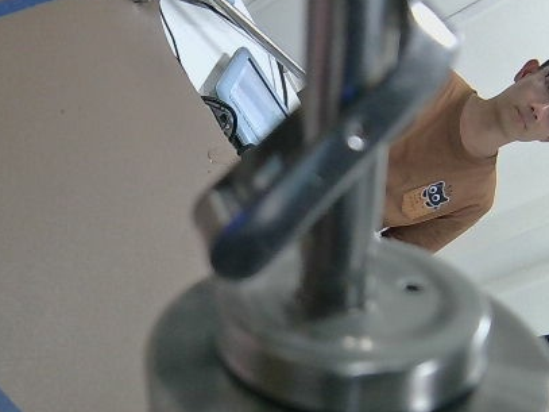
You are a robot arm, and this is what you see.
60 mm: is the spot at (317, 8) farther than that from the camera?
Yes
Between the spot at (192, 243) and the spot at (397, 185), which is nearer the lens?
The spot at (192, 243)
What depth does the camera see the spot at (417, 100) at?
Approximately 116 mm
